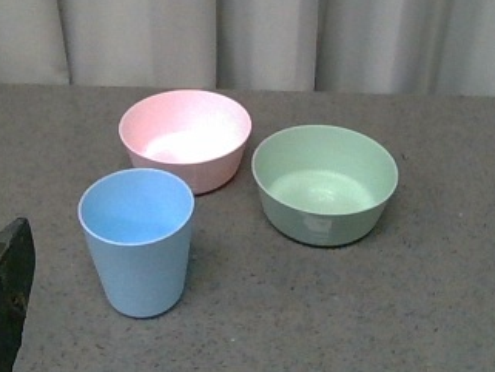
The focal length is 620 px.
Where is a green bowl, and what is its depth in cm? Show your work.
Location: (326, 178)
Edges: (258, 186), (395, 186)
Span in pixels = 395 − 258 = 137 px
True span ≈ 11.3 cm
Depth = focal length × true span / span in pixels = 620 × 11.3 / 137 = 51.1 cm
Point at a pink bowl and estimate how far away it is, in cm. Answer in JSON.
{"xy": [188, 135], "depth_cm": 60.9}
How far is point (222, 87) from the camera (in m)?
0.743
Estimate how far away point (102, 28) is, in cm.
68.8
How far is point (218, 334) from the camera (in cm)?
41.7
